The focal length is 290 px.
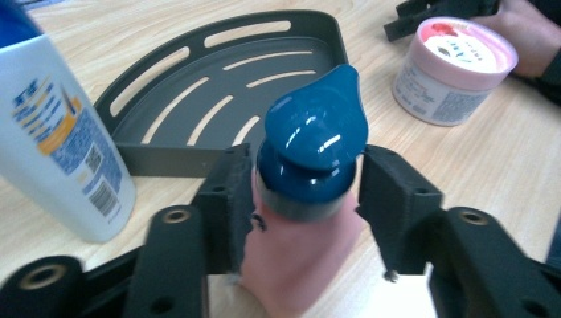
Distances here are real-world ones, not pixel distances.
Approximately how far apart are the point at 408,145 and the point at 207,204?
10.46 inches

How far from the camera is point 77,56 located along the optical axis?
32.4 centimetres

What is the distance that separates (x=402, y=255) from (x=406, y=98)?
0.272 metres

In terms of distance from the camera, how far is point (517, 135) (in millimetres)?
318

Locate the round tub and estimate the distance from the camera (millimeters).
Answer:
(454,69), 260 millimeters

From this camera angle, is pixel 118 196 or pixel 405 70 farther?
pixel 405 70

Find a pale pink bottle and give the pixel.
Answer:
(301, 255)

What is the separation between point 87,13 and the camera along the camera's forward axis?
1.233ft

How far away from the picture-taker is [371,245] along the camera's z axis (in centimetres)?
22.6

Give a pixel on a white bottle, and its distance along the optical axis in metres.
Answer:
(56,146), 0.141 metres

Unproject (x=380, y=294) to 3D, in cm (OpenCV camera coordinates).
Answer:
(7.1, 9.7, 20.4)

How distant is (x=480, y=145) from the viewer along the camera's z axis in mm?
304

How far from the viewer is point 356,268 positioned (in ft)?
0.702

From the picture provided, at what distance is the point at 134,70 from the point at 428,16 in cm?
33.7

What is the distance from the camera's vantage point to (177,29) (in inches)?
14.74

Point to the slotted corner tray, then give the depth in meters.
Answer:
[166,163], 0.231 meters

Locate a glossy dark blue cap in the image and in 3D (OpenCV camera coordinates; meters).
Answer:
(316, 142), at (0.011, -0.005, 0.089)

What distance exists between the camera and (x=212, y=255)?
80 millimetres

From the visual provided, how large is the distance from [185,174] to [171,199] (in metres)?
0.024

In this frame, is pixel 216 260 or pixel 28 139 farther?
pixel 28 139

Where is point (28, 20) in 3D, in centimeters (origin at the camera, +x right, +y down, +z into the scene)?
(-11.2, -6.2, 12.7)

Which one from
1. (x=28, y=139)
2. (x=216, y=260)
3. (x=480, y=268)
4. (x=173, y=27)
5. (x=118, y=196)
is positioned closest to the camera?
(x=480, y=268)
